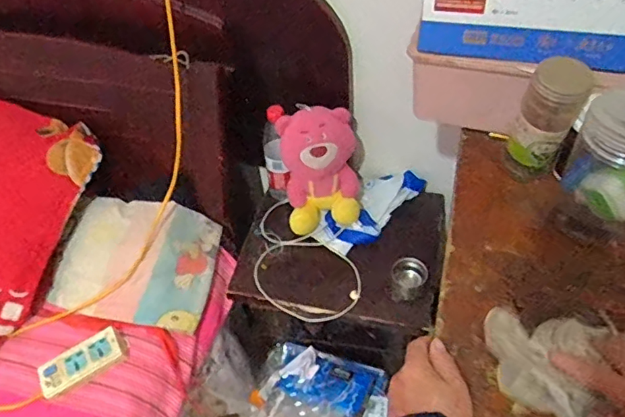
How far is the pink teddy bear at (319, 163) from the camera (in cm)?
101.9
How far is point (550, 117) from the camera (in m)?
0.559
